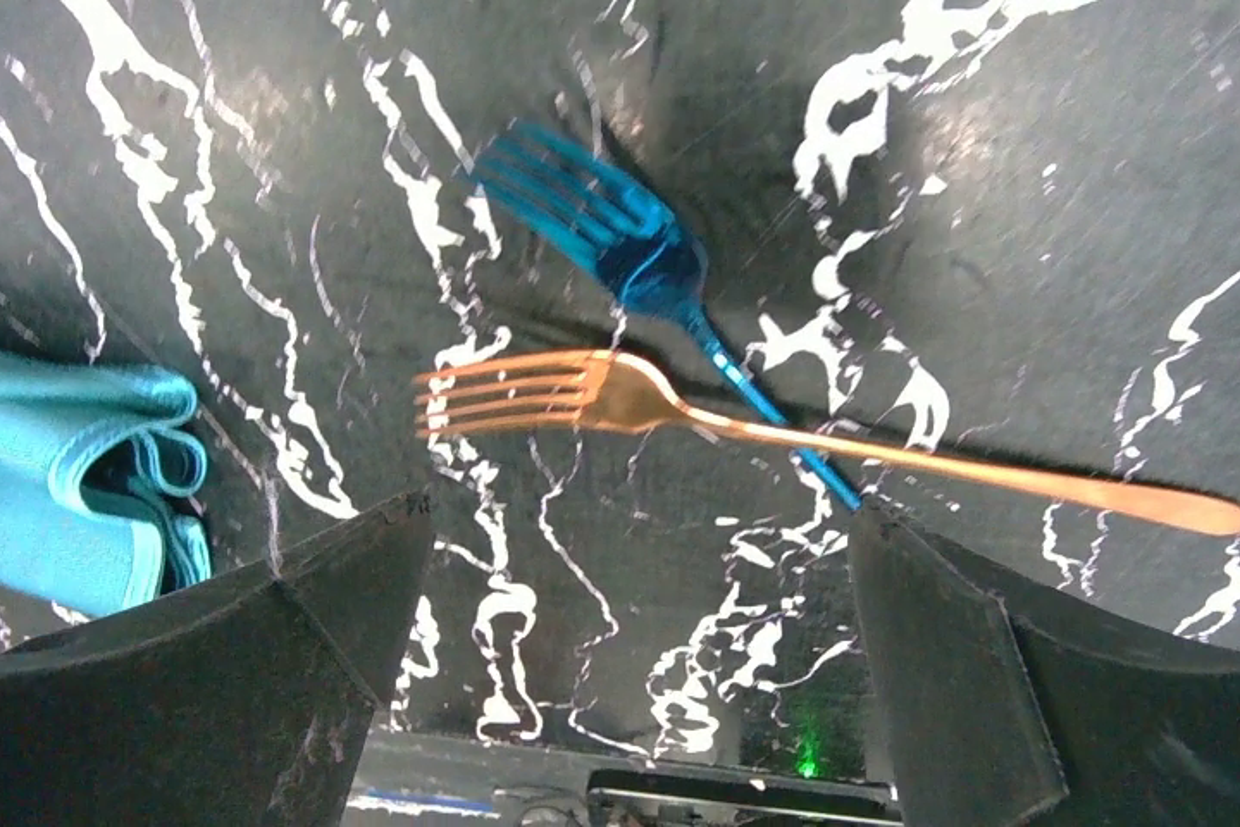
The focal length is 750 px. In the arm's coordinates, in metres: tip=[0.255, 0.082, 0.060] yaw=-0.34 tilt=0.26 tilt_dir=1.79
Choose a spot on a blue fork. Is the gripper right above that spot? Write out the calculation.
Blue fork: at (567, 193)
Going straight down, the gripper lands at: (664, 378)
Gap right in the image ~ -0.021 m
Gap up in the image ~ 0.047 m
Image right, in the arm's axes = (cos(yaw), sin(yaw)) = (cos(-0.34), sin(-0.34)) = (0.943, -0.333)
Image up, in the arm's axes = (-sin(yaw), cos(yaw)) = (0.333, 0.943)
Move = gap right * image right + gap up * image up = -0.021 * (0.943, -0.333) + 0.047 * (0.333, 0.943) = (-0.004, 0.051) m
Goal = tip + move = (0.255, 0.082) + (-0.004, 0.051) = (0.251, 0.133) m
Distance to move = sqrt((-0.004)**2 + 0.051**2) = 0.051 m
Lined up (within 0.02 m)? 0.051 >= 0.02, so no
